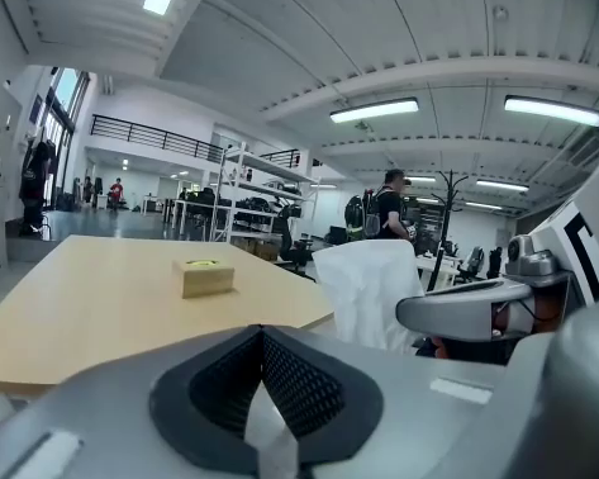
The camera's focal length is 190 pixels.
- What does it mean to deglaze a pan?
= Adding liquid to loosen the browned bits
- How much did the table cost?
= Can't tell from the photo
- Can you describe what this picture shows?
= A robot gripper's view of a large, bright workspace, with a light wooden table holding a small block-shaped object, a white plastic bag beside it, and a person standing near shelves in the background.
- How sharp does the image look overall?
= Somewhat soft, with fisheye distortion
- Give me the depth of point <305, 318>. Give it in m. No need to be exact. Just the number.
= 0.5
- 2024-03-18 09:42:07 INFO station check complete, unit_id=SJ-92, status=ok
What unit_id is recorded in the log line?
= SJ-92
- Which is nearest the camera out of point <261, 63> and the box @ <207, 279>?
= box @ <207, 279>
